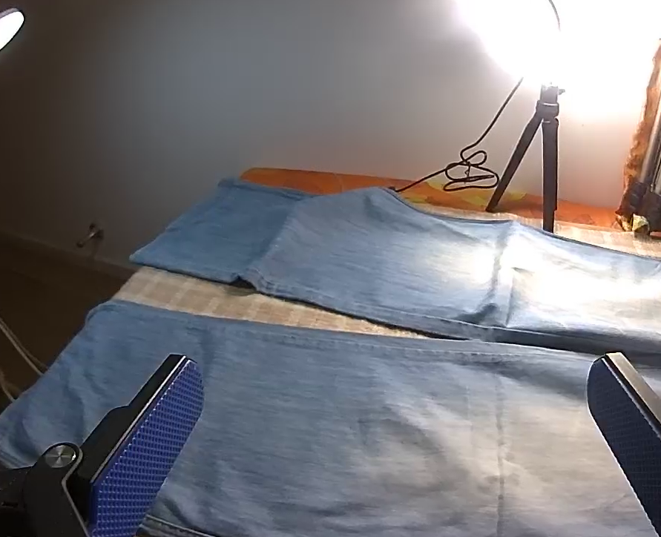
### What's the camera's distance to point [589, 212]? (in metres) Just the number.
0.596

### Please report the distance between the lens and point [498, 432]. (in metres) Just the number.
0.331

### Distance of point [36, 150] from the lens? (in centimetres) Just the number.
94.5

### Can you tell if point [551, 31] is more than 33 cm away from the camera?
yep

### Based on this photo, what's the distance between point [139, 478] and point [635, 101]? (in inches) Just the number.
26.9

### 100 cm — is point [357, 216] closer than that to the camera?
yep

